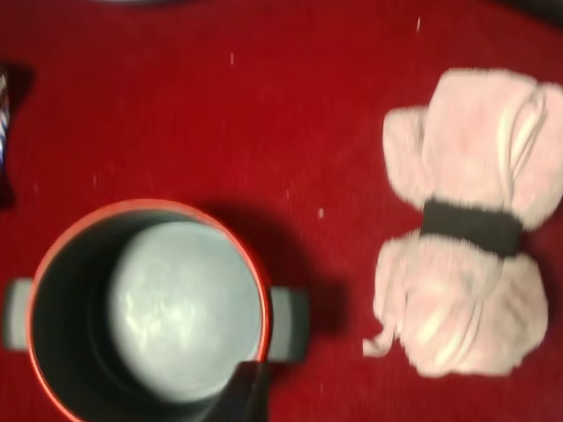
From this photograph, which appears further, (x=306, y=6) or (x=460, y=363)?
(x=306, y=6)

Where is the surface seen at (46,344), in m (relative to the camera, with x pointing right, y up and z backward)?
(-0.139, -0.079, -0.352)

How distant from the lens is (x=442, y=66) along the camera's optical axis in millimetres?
383

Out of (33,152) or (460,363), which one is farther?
(33,152)

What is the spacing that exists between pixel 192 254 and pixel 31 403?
0.157m

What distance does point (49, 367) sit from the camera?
342mm

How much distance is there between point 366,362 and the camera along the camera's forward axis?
14.98 inches

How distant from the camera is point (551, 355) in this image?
0.357m

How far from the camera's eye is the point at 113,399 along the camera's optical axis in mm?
363

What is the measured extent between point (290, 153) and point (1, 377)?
25.6 centimetres

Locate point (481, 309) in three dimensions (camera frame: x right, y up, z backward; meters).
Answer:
(0.109, -0.053, -0.314)

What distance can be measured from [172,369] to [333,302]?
4.51 inches

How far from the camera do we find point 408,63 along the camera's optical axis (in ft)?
1.271

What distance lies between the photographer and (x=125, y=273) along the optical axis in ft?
1.301

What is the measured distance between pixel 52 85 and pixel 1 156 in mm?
62

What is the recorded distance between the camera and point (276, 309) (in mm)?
334

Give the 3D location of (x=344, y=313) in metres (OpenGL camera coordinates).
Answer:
(0.042, -0.068, -0.385)

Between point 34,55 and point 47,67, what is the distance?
13 millimetres

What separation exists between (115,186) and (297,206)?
0.128 metres

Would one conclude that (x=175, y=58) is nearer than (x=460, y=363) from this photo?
No

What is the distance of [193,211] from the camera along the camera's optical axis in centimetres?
34.0
